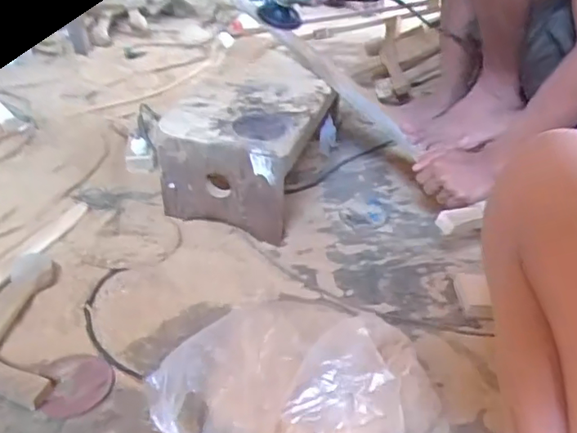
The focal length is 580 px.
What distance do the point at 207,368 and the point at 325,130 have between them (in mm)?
684

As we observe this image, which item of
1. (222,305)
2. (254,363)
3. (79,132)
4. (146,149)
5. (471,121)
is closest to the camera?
(254,363)

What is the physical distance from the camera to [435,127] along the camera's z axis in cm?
100.9

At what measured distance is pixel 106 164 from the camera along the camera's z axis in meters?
1.152

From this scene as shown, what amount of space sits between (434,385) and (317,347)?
0.178 m

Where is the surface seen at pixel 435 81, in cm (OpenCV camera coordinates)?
(35.8, -33.0, 141.7)

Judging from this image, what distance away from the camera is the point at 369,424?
636 mm

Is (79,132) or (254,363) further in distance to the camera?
(79,132)

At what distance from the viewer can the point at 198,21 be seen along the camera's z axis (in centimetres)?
189.6

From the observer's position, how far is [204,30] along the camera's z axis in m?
1.881

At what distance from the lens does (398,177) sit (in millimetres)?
1200

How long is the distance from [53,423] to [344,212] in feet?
2.002

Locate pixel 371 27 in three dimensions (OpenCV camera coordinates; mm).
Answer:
(237, -541, 1662)

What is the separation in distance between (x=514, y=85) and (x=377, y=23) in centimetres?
68.3

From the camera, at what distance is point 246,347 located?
2.429 ft

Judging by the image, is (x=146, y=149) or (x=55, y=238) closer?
(x=55, y=238)

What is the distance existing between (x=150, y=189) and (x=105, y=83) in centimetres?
53.6

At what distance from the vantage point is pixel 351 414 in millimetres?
640

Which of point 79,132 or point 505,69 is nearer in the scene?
point 505,69

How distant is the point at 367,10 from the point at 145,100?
66.1 centimetres

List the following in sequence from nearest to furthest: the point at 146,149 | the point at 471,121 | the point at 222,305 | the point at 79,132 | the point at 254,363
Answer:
the point at 254,363 → the point at 222,305 → the point at 471,121 → the point at 146,149 → the point at 79,132

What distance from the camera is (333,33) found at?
5.486ft

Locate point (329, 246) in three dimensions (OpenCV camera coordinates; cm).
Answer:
(7.2, 5.2, 101.9)
